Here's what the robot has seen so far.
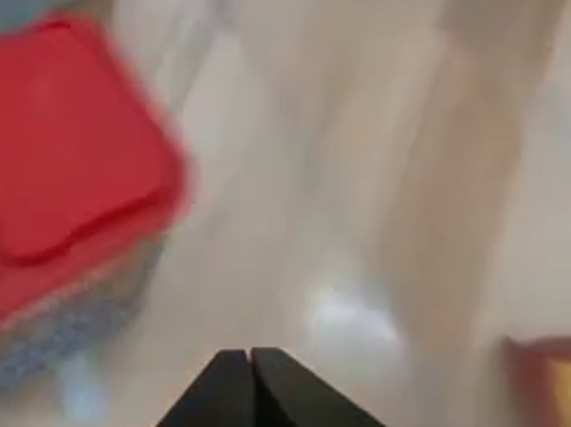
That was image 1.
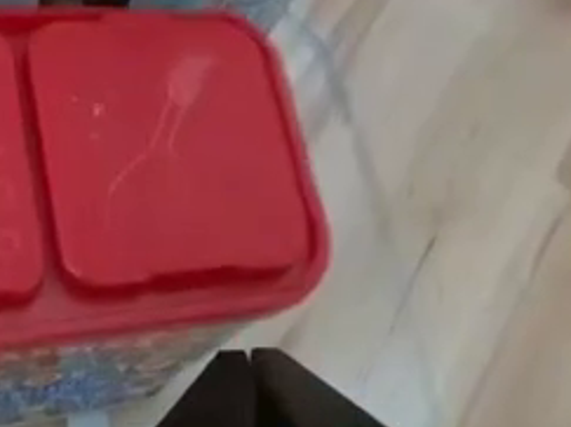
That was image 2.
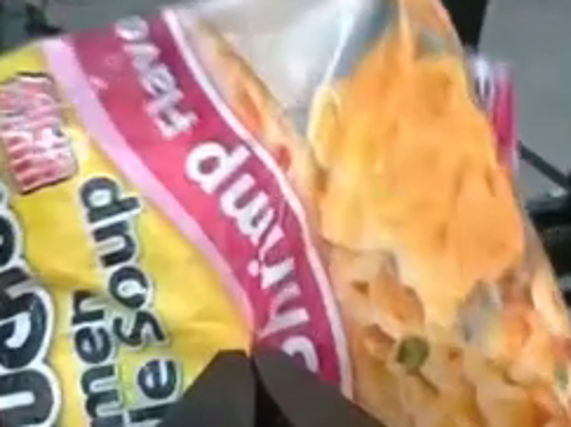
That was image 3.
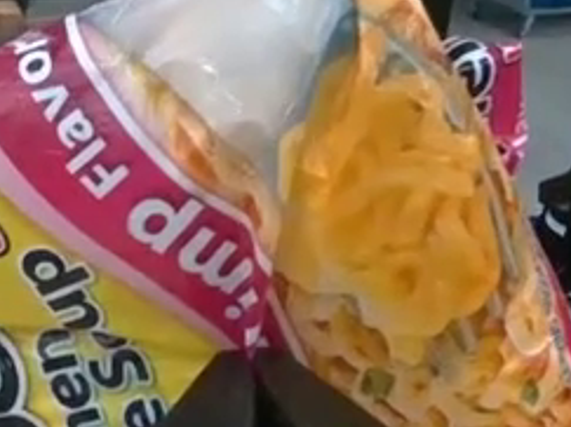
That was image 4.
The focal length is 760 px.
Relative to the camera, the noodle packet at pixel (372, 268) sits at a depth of 9.6cm.
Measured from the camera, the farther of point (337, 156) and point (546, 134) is point (546, 134).
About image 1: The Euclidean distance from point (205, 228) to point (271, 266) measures 2.2cm.
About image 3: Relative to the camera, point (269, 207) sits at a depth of 11.5cm.
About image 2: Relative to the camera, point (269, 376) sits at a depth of 9.5cm.
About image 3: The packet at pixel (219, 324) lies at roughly 11.0cm from the camera.
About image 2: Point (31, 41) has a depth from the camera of 9.6cm.
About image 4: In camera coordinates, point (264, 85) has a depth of 9.3cm.
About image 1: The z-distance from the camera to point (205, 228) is 22.5cm.
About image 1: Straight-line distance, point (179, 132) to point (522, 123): 11.8cm.
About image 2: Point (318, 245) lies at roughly 10.0cm from the camera.
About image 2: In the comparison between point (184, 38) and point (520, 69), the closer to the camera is point (184, 38).
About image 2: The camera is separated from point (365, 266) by 21.0cm.
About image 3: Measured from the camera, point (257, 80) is 11.9cm away.
